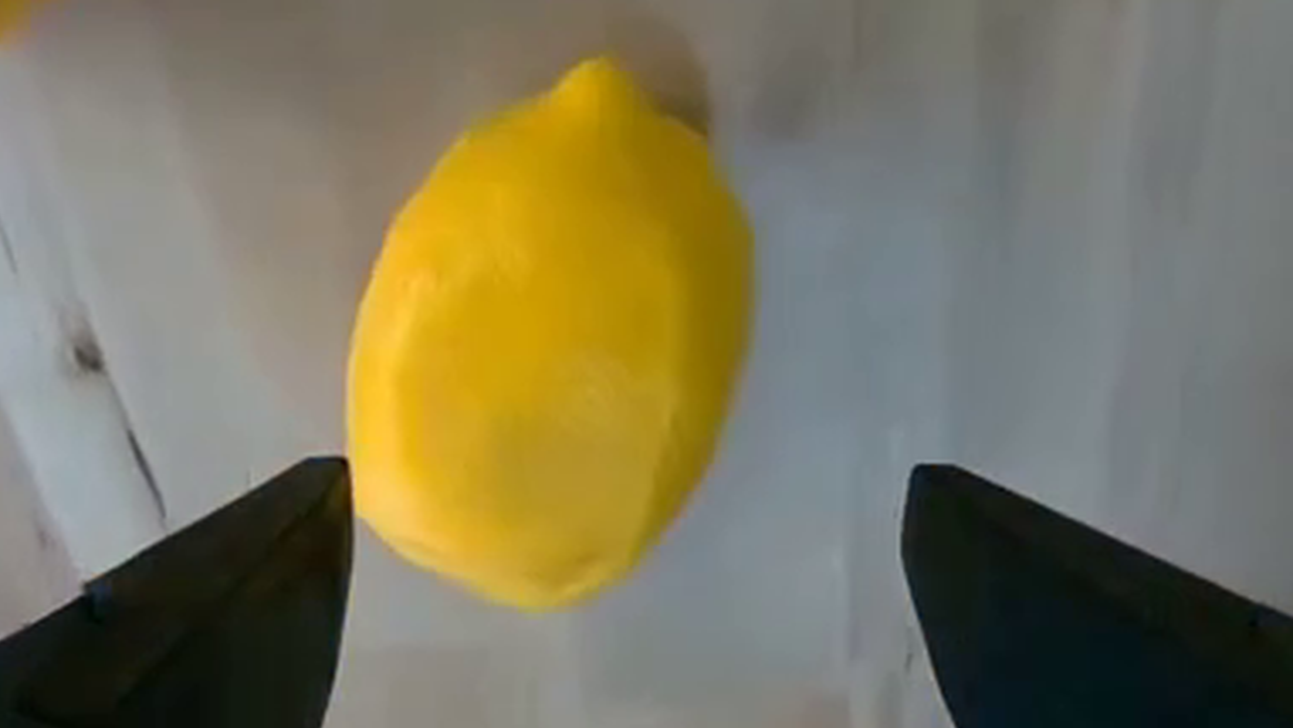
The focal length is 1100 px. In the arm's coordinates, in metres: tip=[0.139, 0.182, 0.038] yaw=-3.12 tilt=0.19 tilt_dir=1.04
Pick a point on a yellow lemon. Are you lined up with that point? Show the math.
Yellow lemon: pixel (553, 340)
Where the gripper would land: (656, 458)
Error right in the picture ≈ -0.011 m
Error up in the picture ≈ 0.013 m
Picture right, in the arm's axes = (cos(yaw), sin(yaw)) = (cos(-3.12), sin(-3.12)) = (-1.000, -0.022)
Picture up, in the arm's axes = (-sin(yaw), cos(yaw)) = (0.022, -1.000)
Move = error right * picture right + error up * picture up = -0.011 * (-1.000, -0.022) + 0.013 * (0.022, -1.000) = (0.011, -0.013) m
Target = tip + move = (0.139, 0.182) + (0.011, -0.013) = (0.150, 0.169) m
Distance to move = sqrt(0.011^2 + (-0.013)^2) = 0.017 m
Lined up (within 0.02 m)? 0.017 < 0.02, so yes
